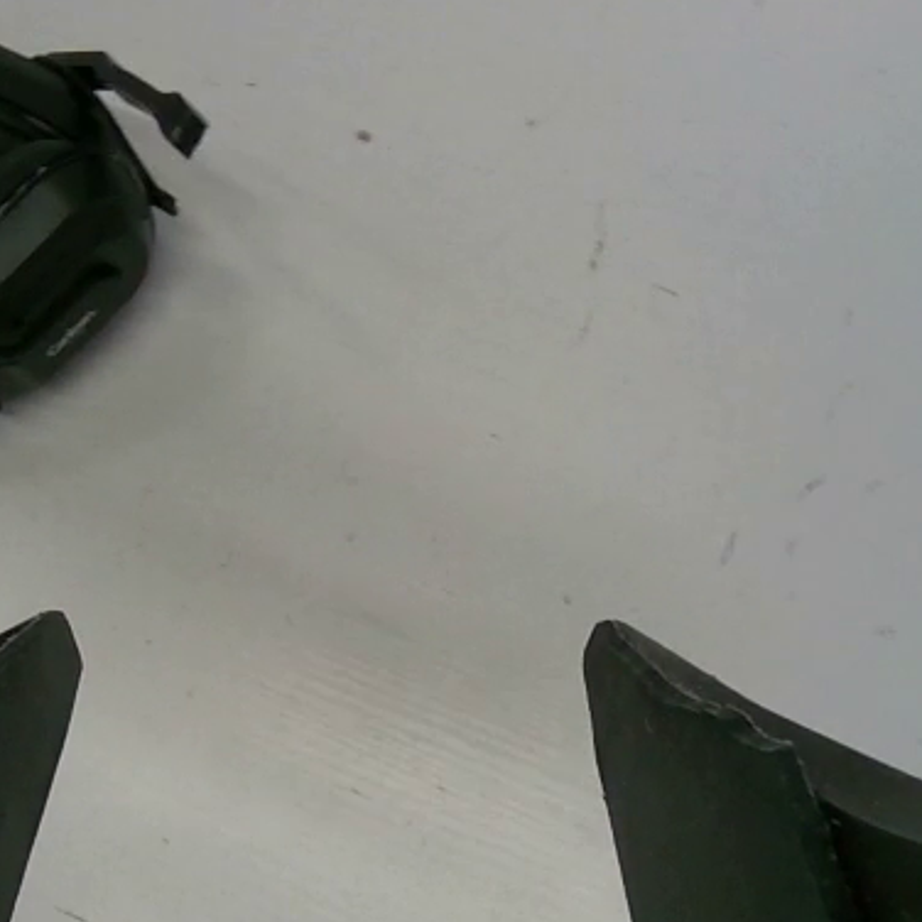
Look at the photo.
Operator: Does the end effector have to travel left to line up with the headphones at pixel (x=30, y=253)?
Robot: yep
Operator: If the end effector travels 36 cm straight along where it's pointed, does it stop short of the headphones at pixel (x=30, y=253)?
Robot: nope
